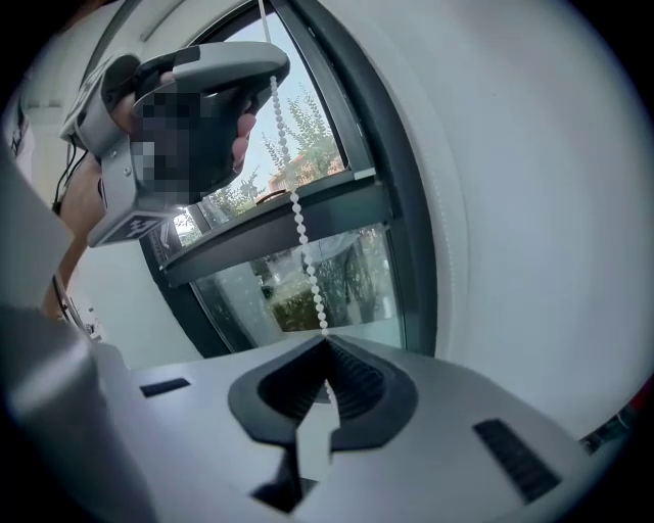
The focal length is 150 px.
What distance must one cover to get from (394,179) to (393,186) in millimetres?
13

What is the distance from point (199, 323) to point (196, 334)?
0.161 ft

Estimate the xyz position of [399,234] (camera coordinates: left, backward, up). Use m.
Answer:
(-0.115, -0.234, 0.038)

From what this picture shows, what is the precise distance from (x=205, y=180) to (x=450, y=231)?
237 mm

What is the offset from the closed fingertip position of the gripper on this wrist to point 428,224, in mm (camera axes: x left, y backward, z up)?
(-140, -74, 98)

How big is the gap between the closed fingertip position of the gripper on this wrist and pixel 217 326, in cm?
69.7

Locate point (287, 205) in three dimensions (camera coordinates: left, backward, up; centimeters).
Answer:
(6.9, -25.4, 9.0)

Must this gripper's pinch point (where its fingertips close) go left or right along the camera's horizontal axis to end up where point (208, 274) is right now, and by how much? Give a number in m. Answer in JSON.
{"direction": "left", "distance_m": 0.309}

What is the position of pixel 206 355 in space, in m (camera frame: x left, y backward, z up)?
(0.509, -0.487, -0.413)

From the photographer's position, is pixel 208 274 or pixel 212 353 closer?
pixel 208 274

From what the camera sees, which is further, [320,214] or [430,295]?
[320,214]

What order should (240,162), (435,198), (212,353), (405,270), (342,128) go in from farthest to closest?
(212,353) → (405,270) → (342,128) → (435,198) → (240,162)

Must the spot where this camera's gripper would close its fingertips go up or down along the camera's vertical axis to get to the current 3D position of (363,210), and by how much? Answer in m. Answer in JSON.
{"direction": "up", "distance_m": 0.131}

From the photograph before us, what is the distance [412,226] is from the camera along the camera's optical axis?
185 mm

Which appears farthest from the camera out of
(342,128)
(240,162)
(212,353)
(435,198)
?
(212,353)

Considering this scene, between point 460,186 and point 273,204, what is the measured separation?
0.26 m

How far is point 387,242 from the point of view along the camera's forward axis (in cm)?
32.3

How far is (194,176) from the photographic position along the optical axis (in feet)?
0.30

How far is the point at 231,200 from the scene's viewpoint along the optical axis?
515 millimetres

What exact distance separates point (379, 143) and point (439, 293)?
0.758 ft

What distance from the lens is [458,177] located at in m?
0.10

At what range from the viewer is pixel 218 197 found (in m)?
0.52

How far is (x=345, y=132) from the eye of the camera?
0.637 feet

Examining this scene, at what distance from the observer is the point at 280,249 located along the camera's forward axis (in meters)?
0.29

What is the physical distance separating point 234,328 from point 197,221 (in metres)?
0.51

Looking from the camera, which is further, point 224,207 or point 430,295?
point 224,207

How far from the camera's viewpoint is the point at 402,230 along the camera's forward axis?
0.694 feet
